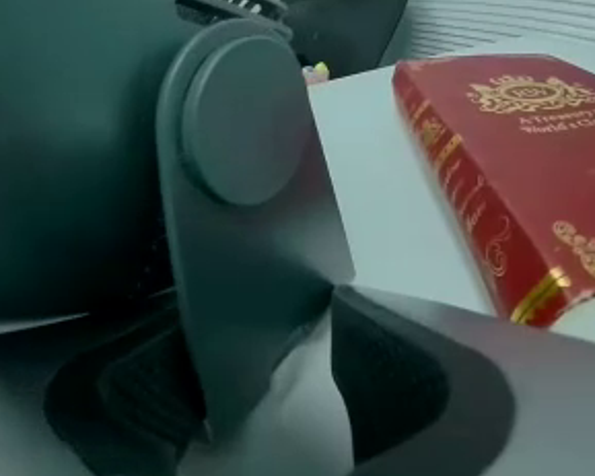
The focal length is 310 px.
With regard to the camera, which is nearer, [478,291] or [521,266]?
[521,266]

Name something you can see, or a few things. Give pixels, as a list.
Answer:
- fan (68,75)

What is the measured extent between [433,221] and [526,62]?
8.20 inches

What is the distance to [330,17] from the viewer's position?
0.812 metres

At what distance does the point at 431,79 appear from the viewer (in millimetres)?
231

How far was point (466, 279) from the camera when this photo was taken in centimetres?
15.0

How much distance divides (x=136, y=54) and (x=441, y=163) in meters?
0.169

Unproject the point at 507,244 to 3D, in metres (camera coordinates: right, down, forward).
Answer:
(0.081, 0.006, 0.114)

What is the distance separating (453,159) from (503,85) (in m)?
0.116

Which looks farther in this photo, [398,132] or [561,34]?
[561,34]

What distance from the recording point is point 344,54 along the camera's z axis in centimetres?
80.0

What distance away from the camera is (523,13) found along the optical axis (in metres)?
0.492

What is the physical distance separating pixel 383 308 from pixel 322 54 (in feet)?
3.122

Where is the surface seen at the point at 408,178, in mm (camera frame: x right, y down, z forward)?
(80, -40, 217)

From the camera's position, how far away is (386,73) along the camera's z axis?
1.329 ft

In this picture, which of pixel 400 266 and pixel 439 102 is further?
pixel 439 102

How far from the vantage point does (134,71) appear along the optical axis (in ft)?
0.224

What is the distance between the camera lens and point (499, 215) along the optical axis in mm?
120
